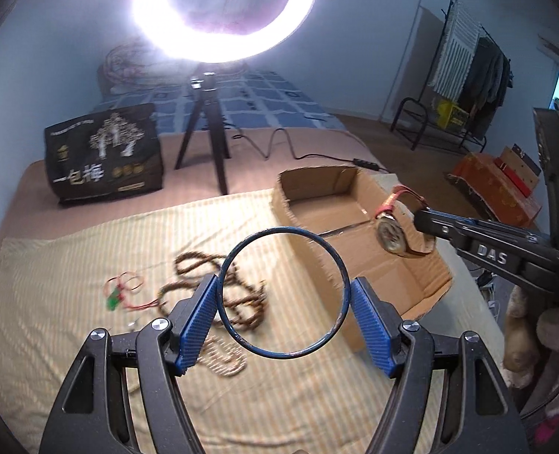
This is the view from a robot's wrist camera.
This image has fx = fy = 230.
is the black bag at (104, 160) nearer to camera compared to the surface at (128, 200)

yes

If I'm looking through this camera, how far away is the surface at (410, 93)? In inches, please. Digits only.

67.0

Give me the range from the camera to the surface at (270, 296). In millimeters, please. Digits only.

267

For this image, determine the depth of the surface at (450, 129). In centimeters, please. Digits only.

157.0

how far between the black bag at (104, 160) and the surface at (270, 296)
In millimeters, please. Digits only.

334

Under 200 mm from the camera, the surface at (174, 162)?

no

